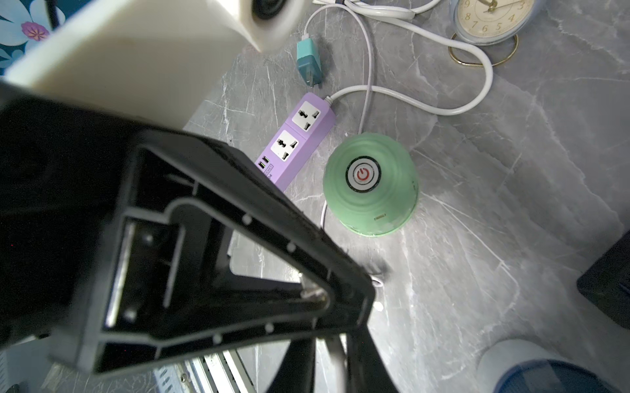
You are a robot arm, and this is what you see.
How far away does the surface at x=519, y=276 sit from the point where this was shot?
approximately 22.2cm
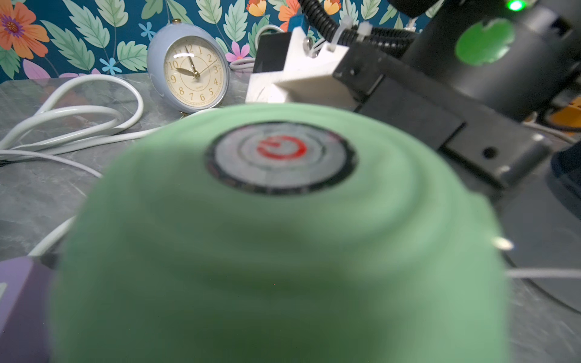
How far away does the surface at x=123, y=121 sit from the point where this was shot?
approximately 27.1cm
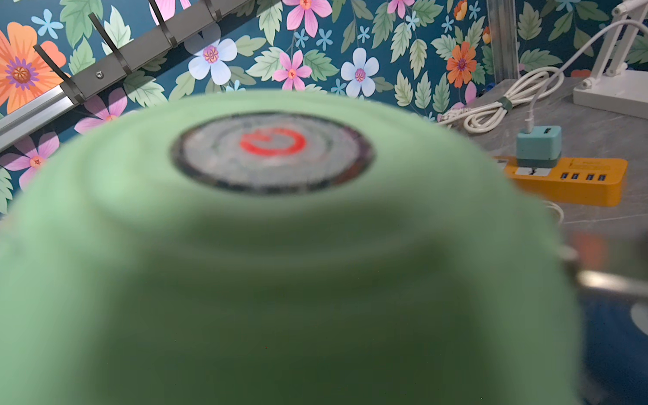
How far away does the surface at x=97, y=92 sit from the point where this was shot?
approximately 37.2cm
